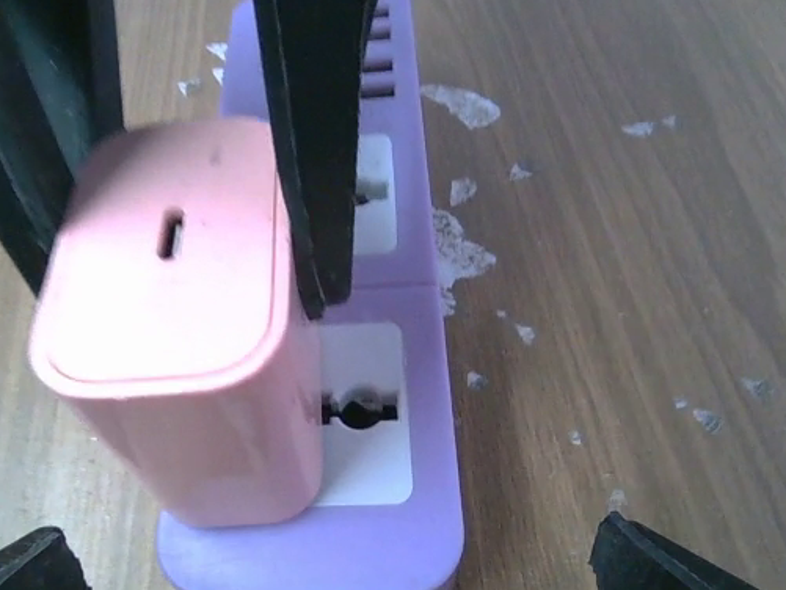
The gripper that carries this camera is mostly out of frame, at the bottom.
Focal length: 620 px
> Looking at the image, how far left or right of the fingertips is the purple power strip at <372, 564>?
Roughly 0.5 centimeters to the right.
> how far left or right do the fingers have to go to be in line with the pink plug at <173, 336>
1.7 centimeters to the left or so.
